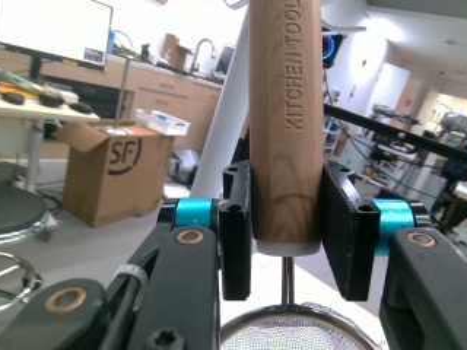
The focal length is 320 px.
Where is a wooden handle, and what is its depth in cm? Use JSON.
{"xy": [283, 19], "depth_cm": 9.6}
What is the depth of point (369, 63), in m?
4.906
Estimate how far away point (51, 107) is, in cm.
132.0
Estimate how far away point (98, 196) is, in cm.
165.1
